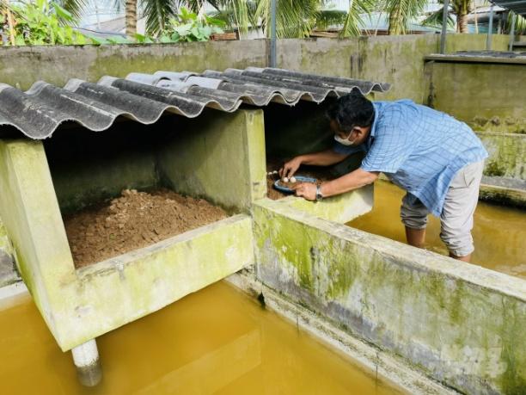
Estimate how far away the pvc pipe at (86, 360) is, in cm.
312.9
